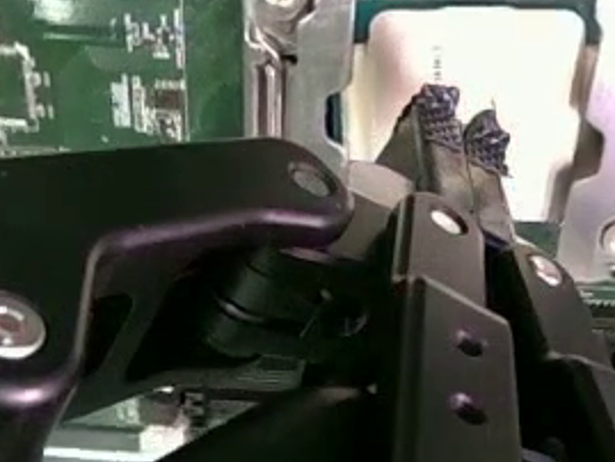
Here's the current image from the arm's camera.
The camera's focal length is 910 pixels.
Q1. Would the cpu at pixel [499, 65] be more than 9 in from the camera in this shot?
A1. Nope.

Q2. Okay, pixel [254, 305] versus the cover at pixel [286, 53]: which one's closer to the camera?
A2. Pixel [254, 305].

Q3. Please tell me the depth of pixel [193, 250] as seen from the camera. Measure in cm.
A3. 9.8 cm.

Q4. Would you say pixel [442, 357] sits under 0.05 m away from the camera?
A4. Nope.

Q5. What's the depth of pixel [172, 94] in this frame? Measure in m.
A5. 0.179 m.

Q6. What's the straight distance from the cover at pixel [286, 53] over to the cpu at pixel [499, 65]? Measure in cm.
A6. 3.9 cm.

